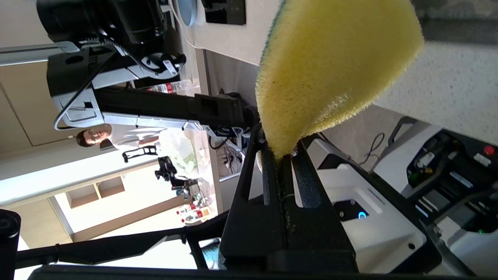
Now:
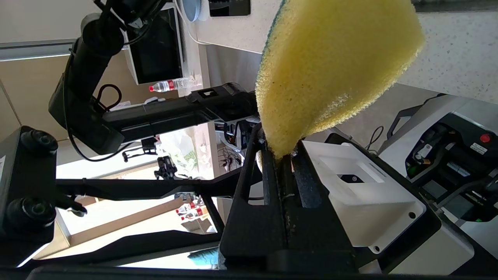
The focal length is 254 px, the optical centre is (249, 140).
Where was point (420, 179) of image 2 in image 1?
[421, 190]
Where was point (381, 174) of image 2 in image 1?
[380, 202]
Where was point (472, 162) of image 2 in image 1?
[475, 173]
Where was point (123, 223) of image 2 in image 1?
[125, 221]
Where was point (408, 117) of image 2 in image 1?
[410, 124]
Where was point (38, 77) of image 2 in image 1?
[37, 77]
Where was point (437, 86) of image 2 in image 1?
[438, 121]
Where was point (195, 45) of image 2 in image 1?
[192, 50]
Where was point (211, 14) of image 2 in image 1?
[207, 21]
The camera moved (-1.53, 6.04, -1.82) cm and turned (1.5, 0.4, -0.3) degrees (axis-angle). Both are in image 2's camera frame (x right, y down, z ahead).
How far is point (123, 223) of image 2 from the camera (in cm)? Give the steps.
Same point in image 1: (125, 221)
Lens distortion: small
Without the rotation = (125, 221) rotated by (-1.5, -0.4, 0.3) degrees = (121, 228)
Disparity in y = 228 - 223 = 5 px, too small to triangulate
Depth ≈ 370.5 cm
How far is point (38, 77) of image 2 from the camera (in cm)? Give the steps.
Same point in image 1: (37, 77)
Lens distortion: small
Without the rotation = (37, 77) rotated by (-1.5, -0.4, 0.3) degrees = (36, 83)
Disparity in y = 83 - 77 = 6 px, too small to triangulate
Depth ≈ 268.2 cm
